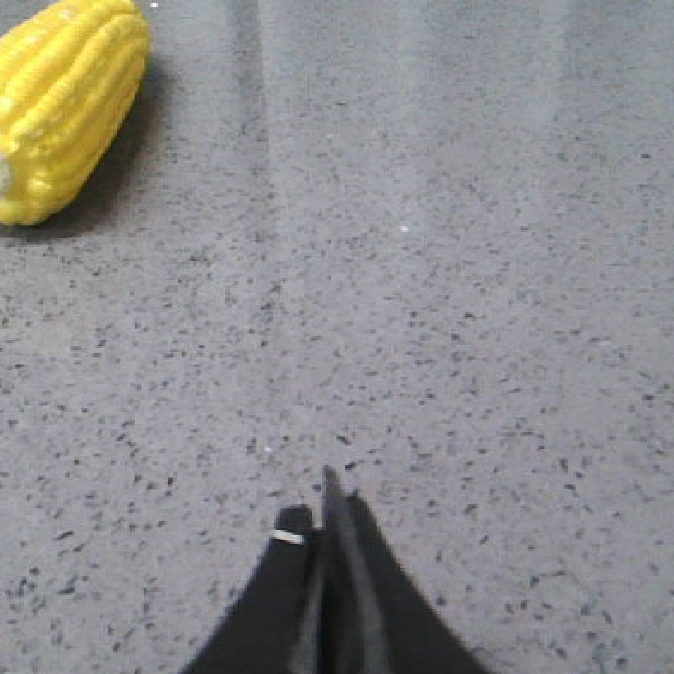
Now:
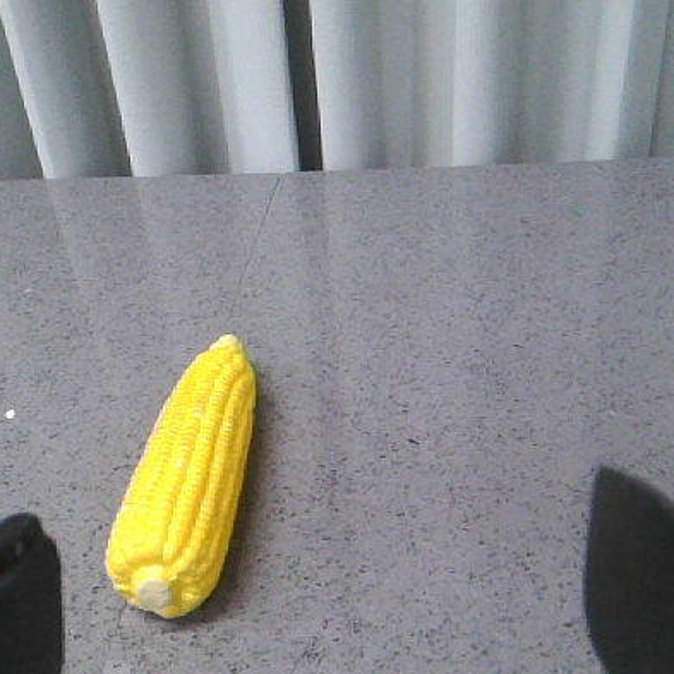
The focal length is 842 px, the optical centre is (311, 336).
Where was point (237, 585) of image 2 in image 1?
[111, 209]
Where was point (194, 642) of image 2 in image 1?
[48, 253]
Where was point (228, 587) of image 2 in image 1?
[99, 209]
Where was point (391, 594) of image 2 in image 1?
[306, 212]
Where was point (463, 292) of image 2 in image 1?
[407, 4]
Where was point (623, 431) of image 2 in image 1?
[591, 91]
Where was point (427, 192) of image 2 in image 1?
out of view
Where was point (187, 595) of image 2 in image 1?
[35, 183]
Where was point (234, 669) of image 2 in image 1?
[96, 273]
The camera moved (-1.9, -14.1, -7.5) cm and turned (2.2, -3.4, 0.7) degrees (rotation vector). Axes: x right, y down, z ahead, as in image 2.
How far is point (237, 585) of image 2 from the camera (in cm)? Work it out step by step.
Match in image 1: (111, 209)
Lens distortion: small
Corrected for the turn = (111, 209) rotated by (-2.2, 3.4, -0.7) degrees = (163, 245)
Shift in y = 245 - 585 = -340 px
Pixels from centre = 245 - 336 = -91 px
Depth = (focal length * move down - pixels from centre * move ahead) / shift = (842 * (-14.1) - (-91) * (-7.5)) / (-340) = (-11872.2 - 682.5) / (-340) = -12554.7 / (-340) = 36.9 cm
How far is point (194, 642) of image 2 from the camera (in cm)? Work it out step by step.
Match in image 1: (48, 253)
Lens distortion: small
Corrected for the turn = (48, 253) rotated by (-2.2, 3.4, -0.7) degrees = (102, 289)
Shift in y = 289 - 642 = -353 px
Pixels from centre = 289 - 336 = -47 px
Depth = (focal length * move down - pixels from centre * move ahead) / shift = (842 * (-14.1) - (-47) * (-7.5)) / (-353) = (-11872.2 - 352.5) / (-353) = -12224.7 / (-353) = 34.6 cm
